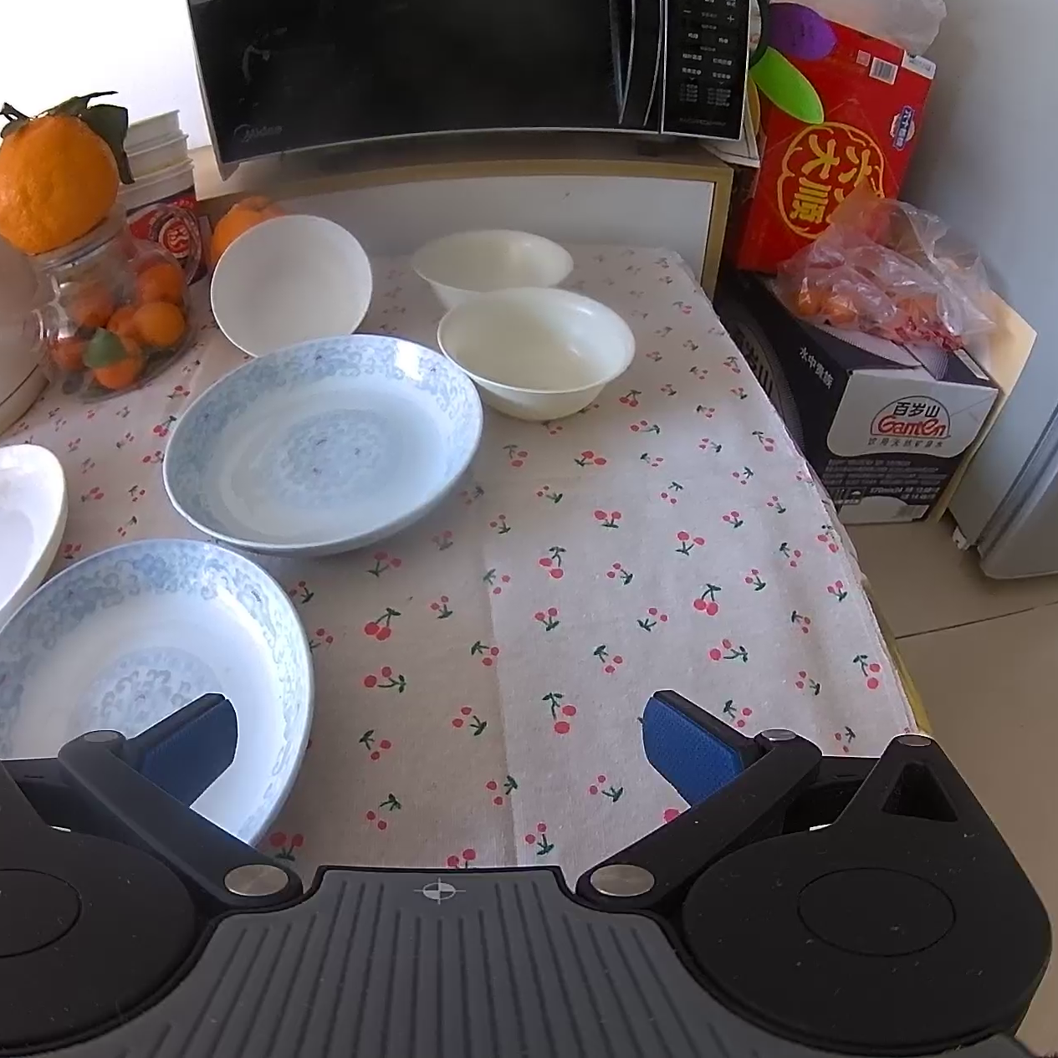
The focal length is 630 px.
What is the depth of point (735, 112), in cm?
39.2
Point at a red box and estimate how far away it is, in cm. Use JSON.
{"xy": [859, 127], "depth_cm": 47.4}
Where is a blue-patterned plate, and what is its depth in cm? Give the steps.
Location: (320, 448)
Opposite edges: (166, 488), (480, 406)
Span in the image = sqrt((480 - 166)**2 + (488 - 406)**2) = 325 px
Physical span ~ 17.6 cm
Distance from the camera = focal length * physical span / span in the image = 630 * 17.6 / 325 = 34.1 cm
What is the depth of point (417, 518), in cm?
29.3
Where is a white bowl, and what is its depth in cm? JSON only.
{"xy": [539, 354], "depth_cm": 39.7}
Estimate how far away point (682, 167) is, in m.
0.480
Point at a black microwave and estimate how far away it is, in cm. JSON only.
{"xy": [306, 59], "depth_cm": 37.1}
